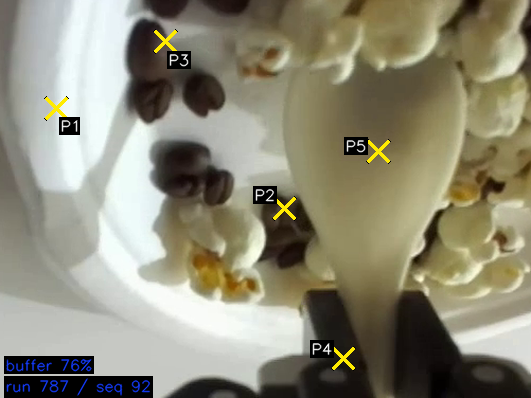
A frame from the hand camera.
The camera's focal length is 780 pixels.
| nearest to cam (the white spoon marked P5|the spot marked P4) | The spot marked P4. |
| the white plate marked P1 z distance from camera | 0.128 meters. |
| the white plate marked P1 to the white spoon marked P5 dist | 0.063 meters. |
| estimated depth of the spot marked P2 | 0.192 meters. |
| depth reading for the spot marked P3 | 0.142 meters. |
